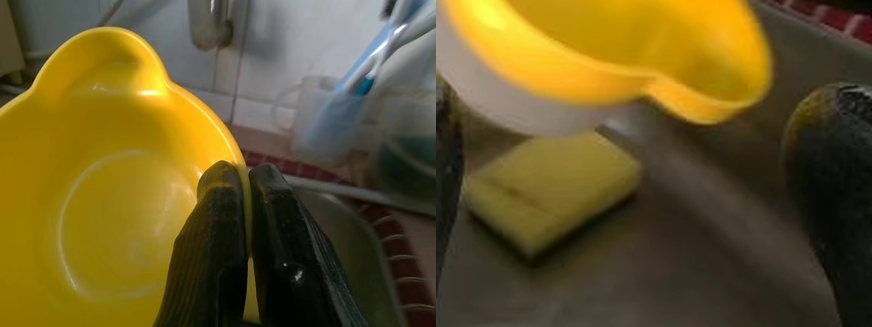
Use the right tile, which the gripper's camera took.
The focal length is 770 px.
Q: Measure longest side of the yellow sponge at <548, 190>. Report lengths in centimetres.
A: 9.8 cm, roughly.
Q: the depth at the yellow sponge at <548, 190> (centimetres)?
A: About 47.6 cm from the camera.
